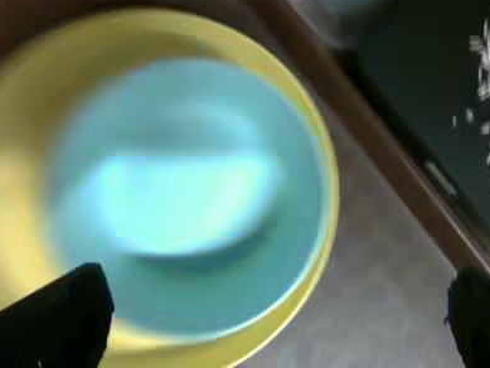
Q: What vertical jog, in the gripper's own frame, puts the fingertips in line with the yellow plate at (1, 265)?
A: The gripper should go 68 millimetres down.
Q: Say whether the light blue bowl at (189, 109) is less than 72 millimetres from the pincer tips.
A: No.
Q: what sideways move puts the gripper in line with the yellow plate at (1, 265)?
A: Estimate: 134 millimetres to the left.
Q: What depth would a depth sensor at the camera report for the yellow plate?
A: I'd say 196 millimetres.
